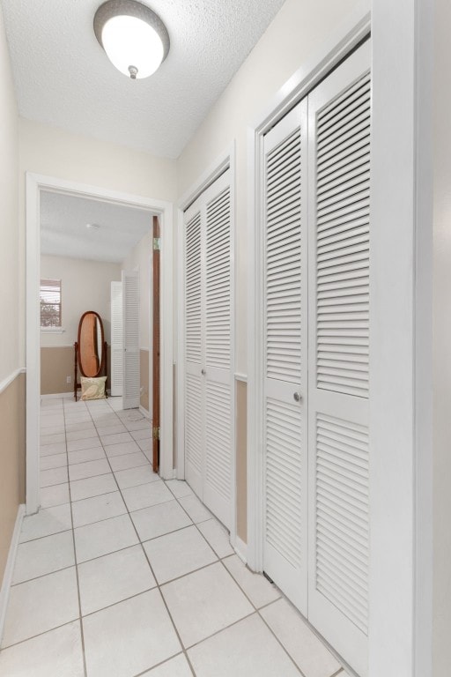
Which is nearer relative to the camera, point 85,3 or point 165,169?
point 85,3

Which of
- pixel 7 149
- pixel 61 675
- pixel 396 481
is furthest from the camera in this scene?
pixel 7 149

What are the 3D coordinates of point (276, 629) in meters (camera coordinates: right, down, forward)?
(0.19, 1.12, 1.21)

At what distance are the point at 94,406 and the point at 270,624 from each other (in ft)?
14.1

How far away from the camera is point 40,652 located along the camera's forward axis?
113 centimetres

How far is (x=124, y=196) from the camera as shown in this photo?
2.35 meters

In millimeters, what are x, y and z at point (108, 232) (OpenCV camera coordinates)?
(-1591, -1447, 4270)

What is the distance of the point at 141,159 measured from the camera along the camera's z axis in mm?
2418

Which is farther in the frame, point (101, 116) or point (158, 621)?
point (101, 116)

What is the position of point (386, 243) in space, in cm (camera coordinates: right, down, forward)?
(32, -19, 63)

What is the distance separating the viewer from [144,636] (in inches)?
46.9

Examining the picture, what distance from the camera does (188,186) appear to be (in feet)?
7.59

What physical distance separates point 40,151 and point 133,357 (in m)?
3.11

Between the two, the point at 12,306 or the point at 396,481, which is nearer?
the point at 396,481

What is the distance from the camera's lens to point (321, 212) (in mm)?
1162

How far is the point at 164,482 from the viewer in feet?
7.95

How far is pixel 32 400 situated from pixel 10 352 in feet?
1.76

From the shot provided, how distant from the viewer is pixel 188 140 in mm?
2297

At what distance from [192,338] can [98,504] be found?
1.29m

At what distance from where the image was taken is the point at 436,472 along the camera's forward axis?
2.09ft

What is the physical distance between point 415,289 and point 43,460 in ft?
10.6

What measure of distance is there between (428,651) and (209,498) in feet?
5.11

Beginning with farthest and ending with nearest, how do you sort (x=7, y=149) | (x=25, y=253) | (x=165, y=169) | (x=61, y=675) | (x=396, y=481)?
1. (x=165, y=169)
2. (x=25, y=253)
3. (x=7, y=149)
4. (x=61, y=675)
5. (x=396, y=481)
